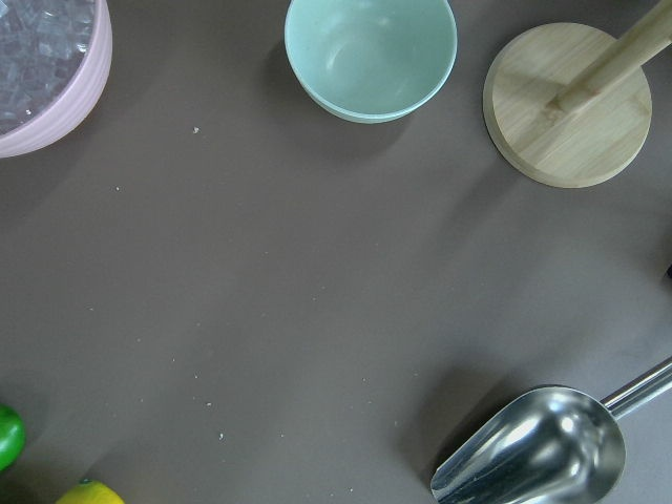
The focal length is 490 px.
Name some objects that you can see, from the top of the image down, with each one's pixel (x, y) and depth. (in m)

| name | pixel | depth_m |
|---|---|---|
| light green bowl | [362, 61] | 0.425 |
| pink bowl | [83, 91] | 0.340 |
| wooden paper towel holder | [568, 105] | 0.411 |
| green lime | [12, 425] | 0.358 |
| metal scoop | [551, 444] | 0.380 |

